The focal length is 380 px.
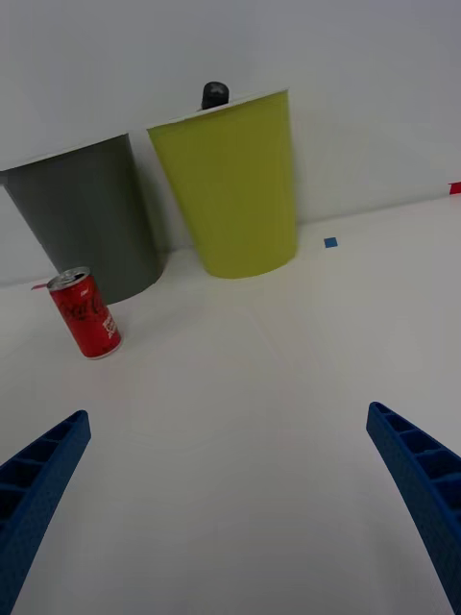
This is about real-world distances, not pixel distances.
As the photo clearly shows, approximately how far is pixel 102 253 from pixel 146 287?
3.71 inches

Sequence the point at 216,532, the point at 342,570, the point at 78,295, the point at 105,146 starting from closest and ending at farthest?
the point at 342,570 → the point at 216,532 → the point at 78,295 → the point at 105,146

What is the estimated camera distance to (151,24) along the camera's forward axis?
0.536 m

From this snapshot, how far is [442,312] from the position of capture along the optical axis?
0.385 metres

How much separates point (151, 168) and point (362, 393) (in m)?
0.520

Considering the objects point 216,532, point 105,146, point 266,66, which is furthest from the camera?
point 266,66

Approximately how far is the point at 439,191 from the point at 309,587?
0.649 m

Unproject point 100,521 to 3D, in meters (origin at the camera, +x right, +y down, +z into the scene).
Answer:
(-0.096, 0.159, 0.278)

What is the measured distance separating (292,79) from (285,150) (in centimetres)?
15.7

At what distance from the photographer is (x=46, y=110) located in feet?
1.975

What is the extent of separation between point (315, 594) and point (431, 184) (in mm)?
645

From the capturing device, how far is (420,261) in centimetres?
48.3

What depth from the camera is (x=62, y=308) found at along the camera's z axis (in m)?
0.430

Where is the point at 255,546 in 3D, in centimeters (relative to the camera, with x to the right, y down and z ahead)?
(1.7, 15.1, 23.7)

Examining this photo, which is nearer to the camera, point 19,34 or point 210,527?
point 210,527

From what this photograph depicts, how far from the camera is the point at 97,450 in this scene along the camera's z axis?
0.339 m

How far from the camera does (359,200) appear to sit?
2.179ft

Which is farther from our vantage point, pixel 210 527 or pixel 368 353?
pixel 368 353

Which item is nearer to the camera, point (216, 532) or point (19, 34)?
point (216, 532)

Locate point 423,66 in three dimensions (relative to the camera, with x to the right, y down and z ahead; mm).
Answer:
(286, -357, 550)

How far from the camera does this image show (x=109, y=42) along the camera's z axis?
0.550 meters

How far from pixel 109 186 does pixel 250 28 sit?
1.002 feet

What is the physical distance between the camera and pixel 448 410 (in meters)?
0.286
